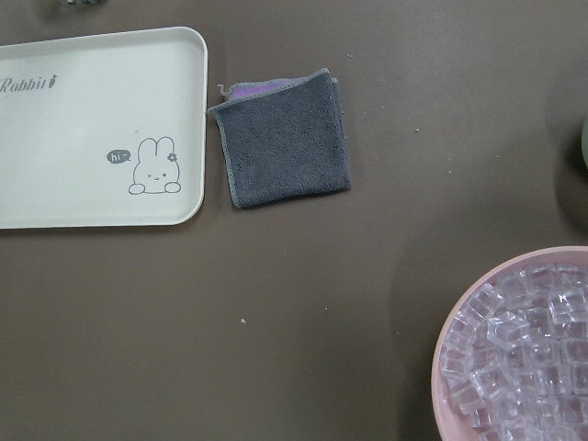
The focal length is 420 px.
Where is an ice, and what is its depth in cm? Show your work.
Pixel: (507, 328)
Edges: (488, 330), (528, 330)
Size in pixels = 528 - 488 = 40 px
Physical size ≈ 3.0 cm
Distance = focal length × physical size / size in pixels = 420 × 3.0 / 40 = 31.5 cm
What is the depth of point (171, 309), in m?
0.438
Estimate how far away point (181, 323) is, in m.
0.434
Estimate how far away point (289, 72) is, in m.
0.454
